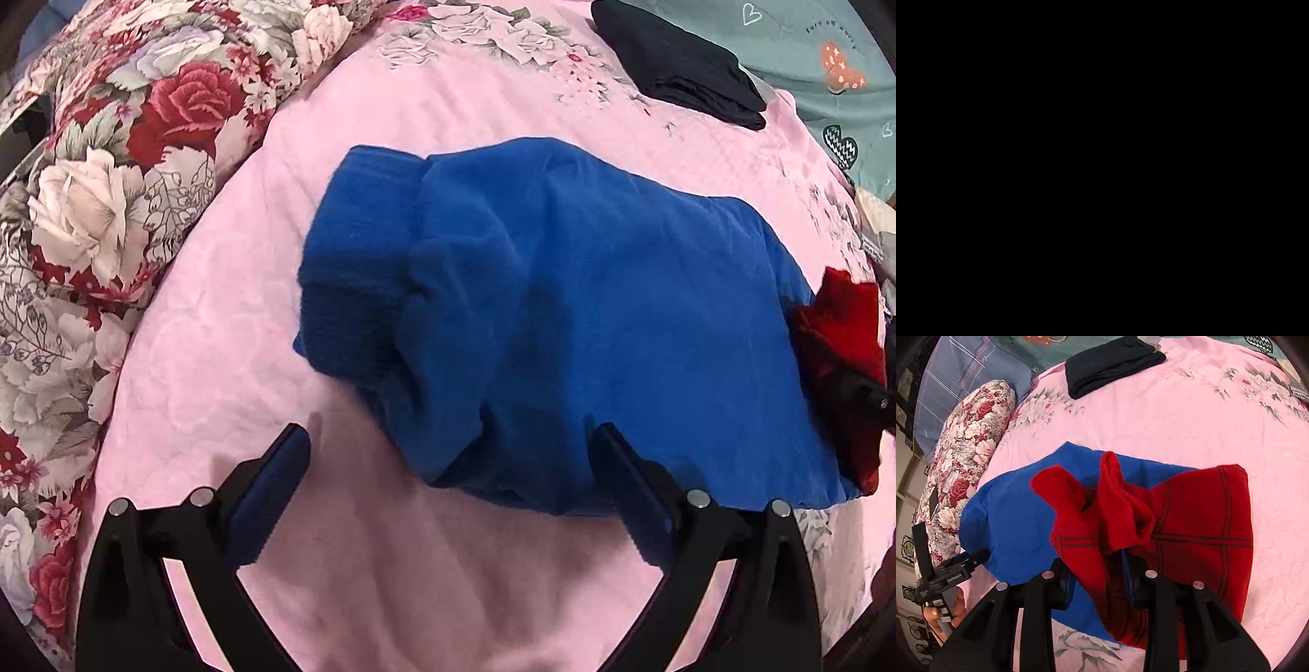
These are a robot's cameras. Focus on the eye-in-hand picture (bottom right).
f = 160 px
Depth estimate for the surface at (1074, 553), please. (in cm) 8.8 centimetres
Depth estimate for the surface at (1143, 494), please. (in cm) 13.2 centimetres
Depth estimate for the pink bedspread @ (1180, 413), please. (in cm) 17.6 centimetres
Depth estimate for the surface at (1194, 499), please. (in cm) 10.7 centimetres
